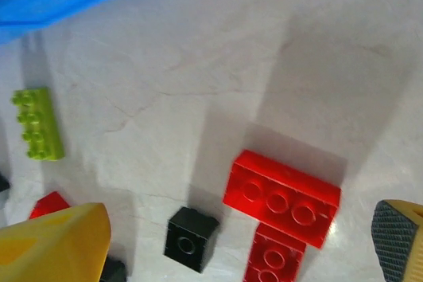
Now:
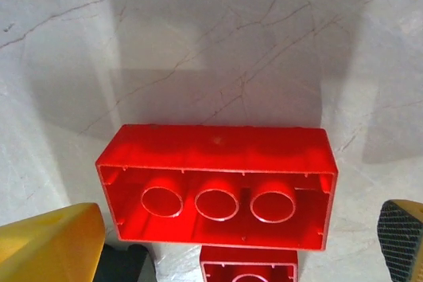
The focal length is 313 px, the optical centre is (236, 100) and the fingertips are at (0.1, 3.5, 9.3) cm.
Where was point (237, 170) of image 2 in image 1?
[294, 188]
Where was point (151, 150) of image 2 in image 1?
[257, 165]
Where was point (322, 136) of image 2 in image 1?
[336, 190]
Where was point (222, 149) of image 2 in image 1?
[289, 177]
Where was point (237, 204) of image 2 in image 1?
[286, 206]
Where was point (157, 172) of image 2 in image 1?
[257, 176]
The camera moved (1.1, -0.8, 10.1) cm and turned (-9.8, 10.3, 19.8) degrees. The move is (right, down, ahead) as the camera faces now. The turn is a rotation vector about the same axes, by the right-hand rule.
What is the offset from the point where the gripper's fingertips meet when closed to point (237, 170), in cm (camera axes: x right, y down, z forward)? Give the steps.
In image 1: (294, 188)
Lens distortion: small
Corrected for the turn = (294, 188) rotated by (9.8, -10.3, -19.8) degrees = (253, 118)
Shift in y = 118 − 170 = -52 px
Pixels from centre = 118 − 100 = 18 px
Depth = (focal length × move down − pixels from centre × move ahead) ÷ shift = (313 × (-0.8) − 18 × 10.1) ÷ (-52) = (-250.4 − 181.8) ÷ (-52) = -432.2 ÷ (-52) = 8.3 cm
Right of the camera = (x − centre x) × depth ÷ focal length = (237 − 236) × 8.3 ÷ 313 = 0.0 cm
Down from the camera = (y − centre y) × depth ÷ focal length = (170 − 100) × 8.3 ÷ 313 = 1.9 cm
Offset = (right, down, depth) − fingertips = (0.0, 1.9, 8.3) − (0.1, 3.5, 9.3) = (-0.1, -1.6, -1.0) cm
Between the fingers? no
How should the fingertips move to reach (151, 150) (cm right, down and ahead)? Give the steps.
In image 1: (257, 165)
Lens distortion: small
Corrected for the turn = (257, 165) rotated by (9.8, -10.3, -19.8) degrees = (213, 110)
Shift in x = 213 − 151 = 62 px
Pixels from centre = 213 − 236 = -23 px
Depth = (focal length × move right − pixels from centre × move ahead) ÷ shift = (313 × 1.1 − (-23) × 10.1) ÷ 62 = (344.3 − (-232.3)) ÷ 62 = 576.6 ÷ 62 = 9.3 cm
Right of the camera = (x − centre x) × depth ÷ focal length = (151 − 236) × 9.3 ÷ 313 = -2.5 cm
Down from the camera = (y − centre y) × depth ÷ focal length = (150 − 100) × 9.3 ÷ 313 = 1.5 cm
Offset = (right, down, depth) − fingertips = (-2.5, 1.5, 9.3) − (0.1, 3.5, 9.3) = (-2.6, -2.0, 0.0) cm
Between the fingers? no
